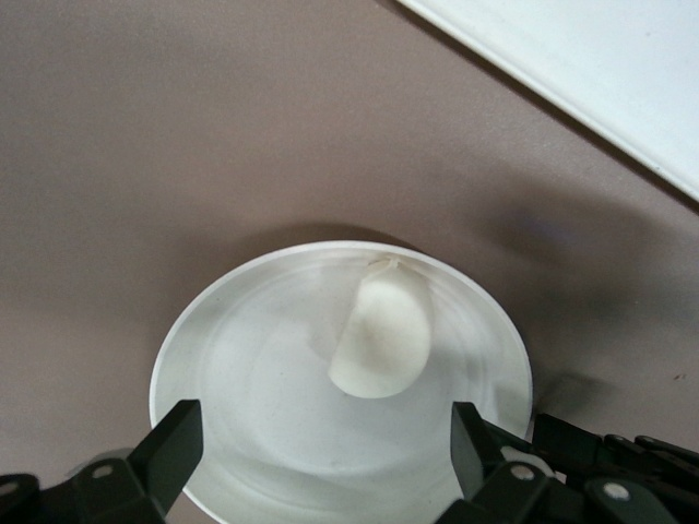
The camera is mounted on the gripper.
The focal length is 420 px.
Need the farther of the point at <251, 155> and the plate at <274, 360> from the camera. plate at <274, 360>
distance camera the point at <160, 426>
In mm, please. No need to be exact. 130
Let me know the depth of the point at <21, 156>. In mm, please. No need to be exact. 187
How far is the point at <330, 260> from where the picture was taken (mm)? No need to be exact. 207
